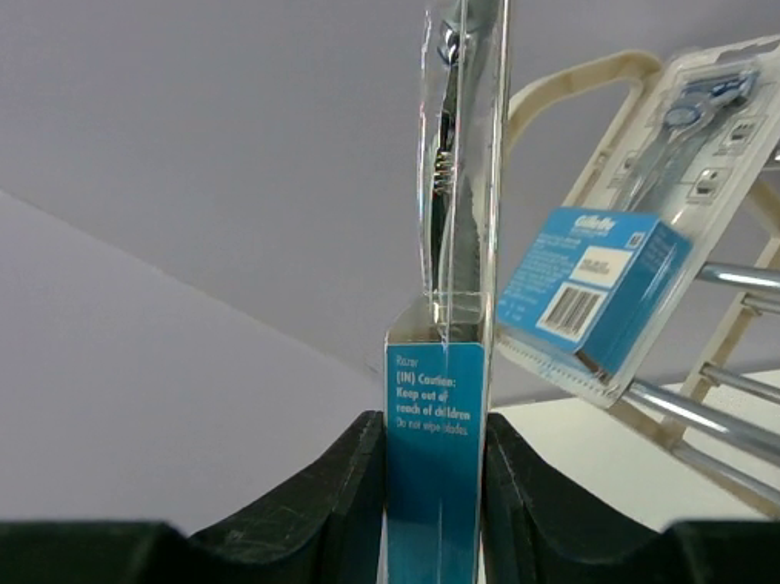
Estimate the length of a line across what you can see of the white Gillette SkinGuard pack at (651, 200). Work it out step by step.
True span ≈ 19.8 cm
Opposite edges: (542, 377), (751, 40)
Apparent span = √((751 − 542)² + (377 − 40)²) = 397 px
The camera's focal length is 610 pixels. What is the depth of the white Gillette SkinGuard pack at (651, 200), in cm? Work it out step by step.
Distance = focal length × true span / apparent span = 610 × 19.8 / 397 = 30.4 cm
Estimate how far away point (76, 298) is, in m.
0.743
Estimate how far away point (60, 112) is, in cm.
56.1
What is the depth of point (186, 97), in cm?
49.7
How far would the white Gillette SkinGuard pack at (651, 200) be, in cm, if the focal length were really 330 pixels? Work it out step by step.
Distance = focal length × true span / apparent span = 330 × 19.8 / 397 = 16.5 cm
